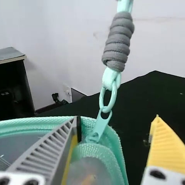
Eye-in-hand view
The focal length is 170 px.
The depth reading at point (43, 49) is one hundred eighty-one centimetres.
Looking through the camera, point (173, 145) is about ten centimetres away.
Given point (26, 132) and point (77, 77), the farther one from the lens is point (77, 77).
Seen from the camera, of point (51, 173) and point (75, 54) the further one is point (75, 54).
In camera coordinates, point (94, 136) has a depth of fifteen centimetres.
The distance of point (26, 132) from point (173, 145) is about twelve centimetres.
